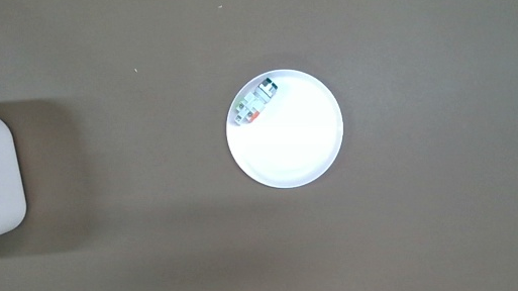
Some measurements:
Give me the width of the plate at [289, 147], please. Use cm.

18.5 cm

